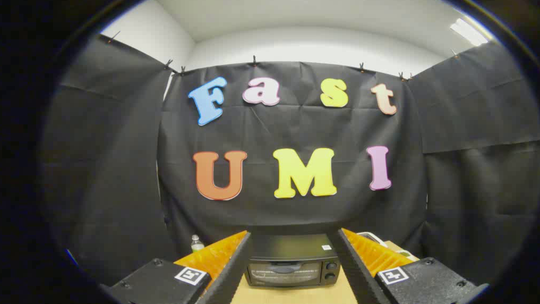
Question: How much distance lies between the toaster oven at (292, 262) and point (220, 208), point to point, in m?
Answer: My estimate is 0.580 m.

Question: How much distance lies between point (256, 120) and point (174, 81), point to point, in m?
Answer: My estimate is 0.836 m.

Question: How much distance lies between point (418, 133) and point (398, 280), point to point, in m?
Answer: My estimate is 1.392 m.

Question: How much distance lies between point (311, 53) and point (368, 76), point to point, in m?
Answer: My estimate is 0.521 m.

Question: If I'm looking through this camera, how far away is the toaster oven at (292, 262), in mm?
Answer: I'd estimate 443 mm.

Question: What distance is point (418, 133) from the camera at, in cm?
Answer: About 94.0 cm.

